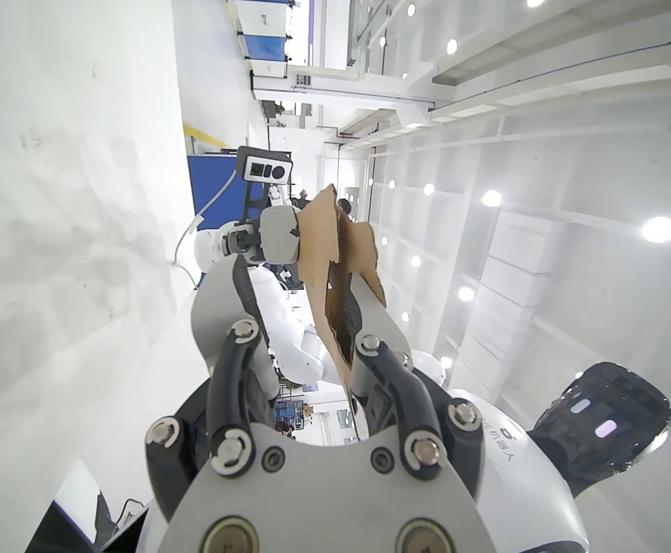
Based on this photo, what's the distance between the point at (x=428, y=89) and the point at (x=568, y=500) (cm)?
666.5
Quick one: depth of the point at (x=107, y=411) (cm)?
26.7
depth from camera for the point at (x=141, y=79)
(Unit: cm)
35.9
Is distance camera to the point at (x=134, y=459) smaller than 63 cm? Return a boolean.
False
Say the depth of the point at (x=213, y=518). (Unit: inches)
1.9
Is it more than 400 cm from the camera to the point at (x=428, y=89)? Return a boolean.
True
